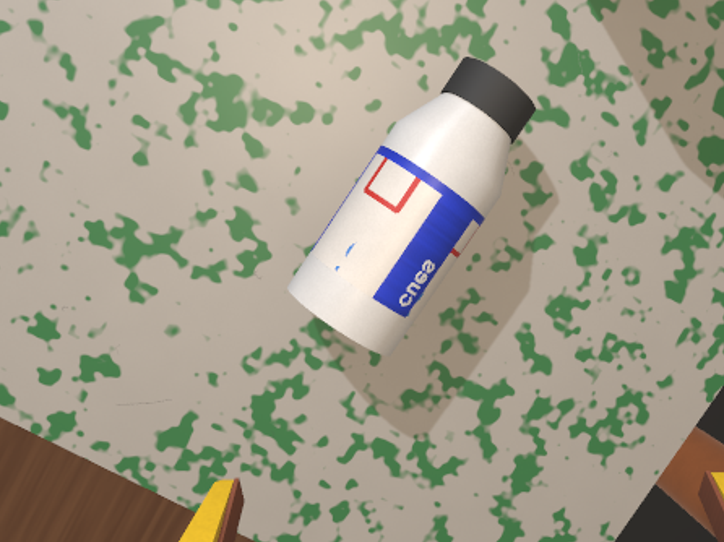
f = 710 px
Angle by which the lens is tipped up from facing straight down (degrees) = 8
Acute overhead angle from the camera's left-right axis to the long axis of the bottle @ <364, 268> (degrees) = 56
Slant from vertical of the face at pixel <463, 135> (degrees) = 64
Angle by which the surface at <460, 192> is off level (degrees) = 17
